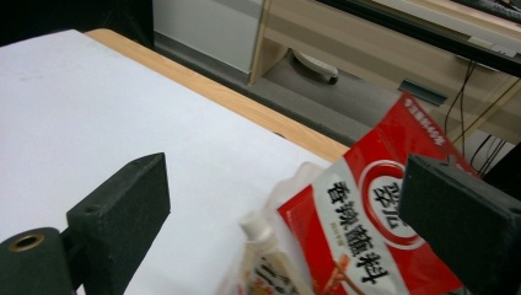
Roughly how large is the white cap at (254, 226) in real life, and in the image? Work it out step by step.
Physical span ≈ 2.2 cm
Endpoints: (246, 215), (266, 241)
Apparent span = √((266 - 246)² + (241 - 215)²) = 33 px
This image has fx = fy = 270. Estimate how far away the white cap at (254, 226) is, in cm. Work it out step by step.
Distance from the camera = focal length · physical span / apparent span = 270 · 2.2 / 33 = 18.0 cm
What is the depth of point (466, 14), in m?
1.08
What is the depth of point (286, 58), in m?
2.08
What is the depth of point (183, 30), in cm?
170.2
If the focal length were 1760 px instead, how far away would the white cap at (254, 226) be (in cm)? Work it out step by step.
Distance from the camera = focal length · physical span / apparent span = 1760 · 2.2 / 33 = 117.3 cm
